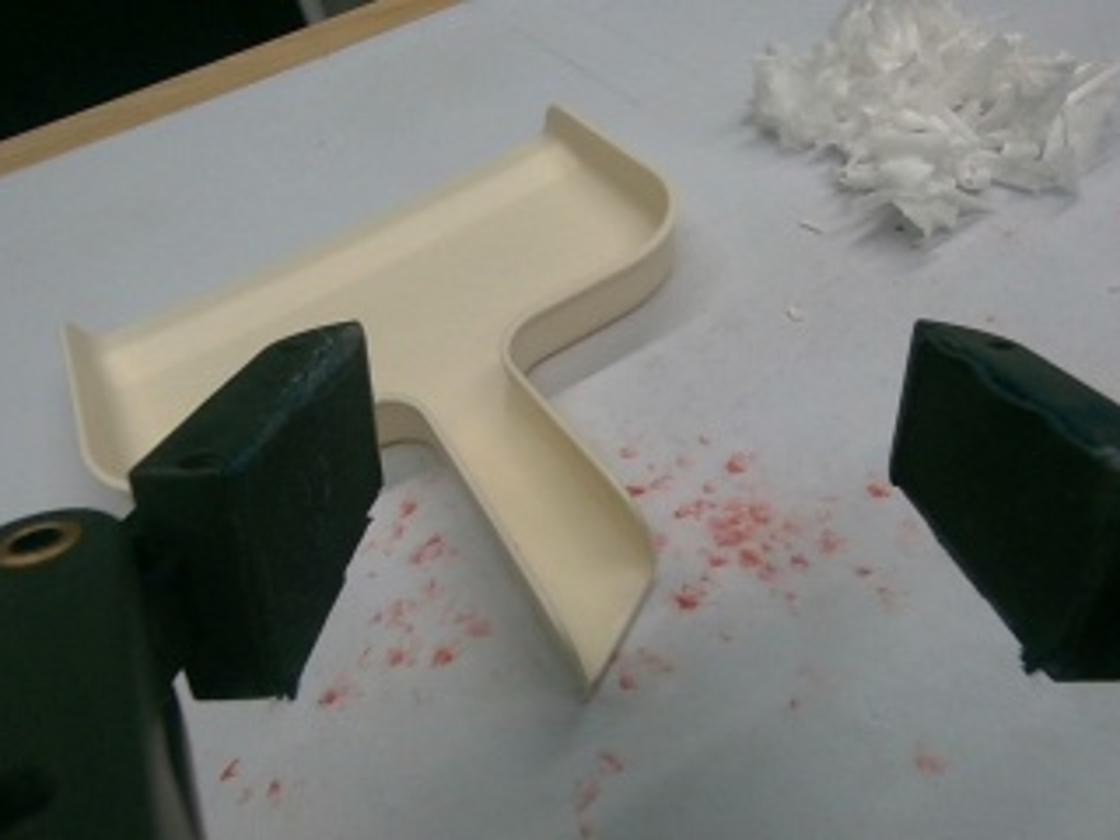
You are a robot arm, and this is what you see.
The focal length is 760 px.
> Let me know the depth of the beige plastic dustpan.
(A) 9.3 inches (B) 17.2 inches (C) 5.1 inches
(A) 9.3 inches
